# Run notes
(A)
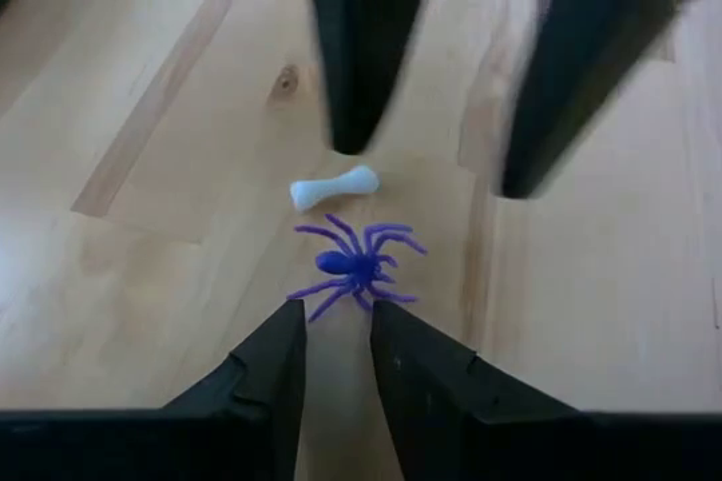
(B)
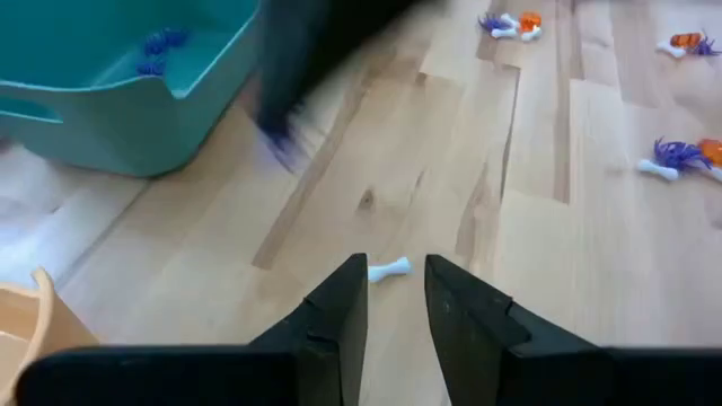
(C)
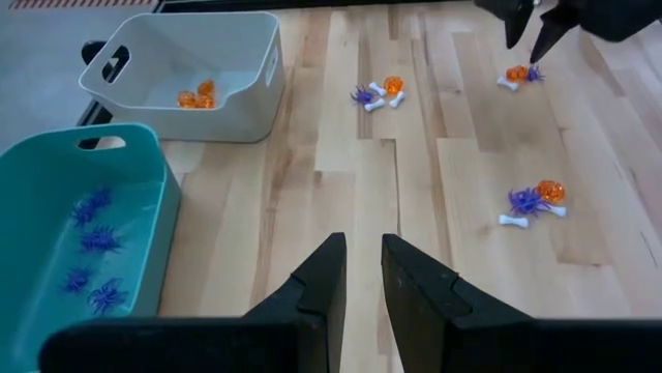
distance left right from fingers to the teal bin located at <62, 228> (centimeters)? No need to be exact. left 28 centimetres
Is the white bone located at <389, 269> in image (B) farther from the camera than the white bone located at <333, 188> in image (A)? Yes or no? yes
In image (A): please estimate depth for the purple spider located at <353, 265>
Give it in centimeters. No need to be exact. about 11 centimetres
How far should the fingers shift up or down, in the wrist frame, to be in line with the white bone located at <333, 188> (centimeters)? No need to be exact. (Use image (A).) up 3 centimetres
